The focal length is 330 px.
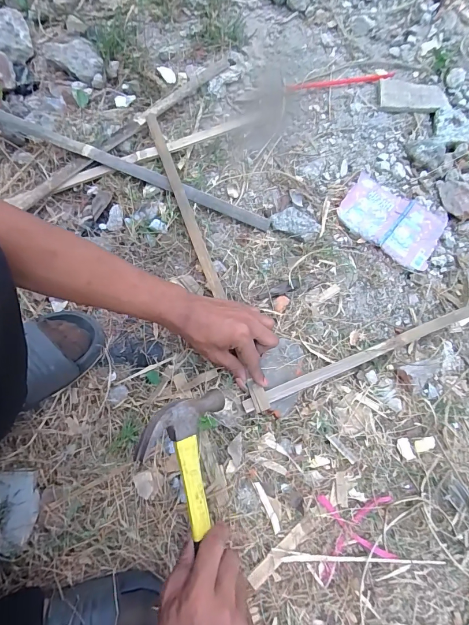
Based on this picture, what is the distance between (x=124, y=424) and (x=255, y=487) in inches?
7.41

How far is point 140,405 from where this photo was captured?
0.454 meters

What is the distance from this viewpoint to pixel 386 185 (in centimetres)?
54.4

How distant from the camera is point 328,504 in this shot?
40.6 centimetres

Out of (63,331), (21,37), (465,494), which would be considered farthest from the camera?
(21,37)

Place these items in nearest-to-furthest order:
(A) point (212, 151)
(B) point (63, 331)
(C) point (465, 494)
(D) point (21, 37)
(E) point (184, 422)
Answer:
(E) point (184, 422) → (C) point (465, 494) → (B) point (63, 331) → (A) point (212, 151) → (D) point (21, 37)

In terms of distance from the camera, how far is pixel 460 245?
0.515 meters

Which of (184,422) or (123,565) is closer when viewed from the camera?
(184,422)

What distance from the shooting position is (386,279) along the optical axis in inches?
19.88

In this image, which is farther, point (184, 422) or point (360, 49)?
point (360, 49)

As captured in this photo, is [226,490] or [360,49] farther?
[360,49]

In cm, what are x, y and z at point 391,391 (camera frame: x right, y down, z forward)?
(20.8, 10.5, 44.5)

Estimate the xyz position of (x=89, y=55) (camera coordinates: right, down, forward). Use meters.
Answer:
(-0.256, -0.454, 0.591)

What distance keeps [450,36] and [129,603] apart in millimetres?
963

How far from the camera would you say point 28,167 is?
0.579m

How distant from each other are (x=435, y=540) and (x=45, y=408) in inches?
20.48

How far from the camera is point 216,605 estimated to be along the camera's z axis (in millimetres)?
283

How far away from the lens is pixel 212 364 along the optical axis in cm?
45.5

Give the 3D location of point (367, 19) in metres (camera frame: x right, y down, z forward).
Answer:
(0.242, -0.532, 0.609)

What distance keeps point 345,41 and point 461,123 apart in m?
0.254

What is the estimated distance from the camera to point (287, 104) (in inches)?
22.81

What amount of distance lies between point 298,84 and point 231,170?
0.208 m

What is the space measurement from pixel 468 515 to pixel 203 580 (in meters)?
0.323
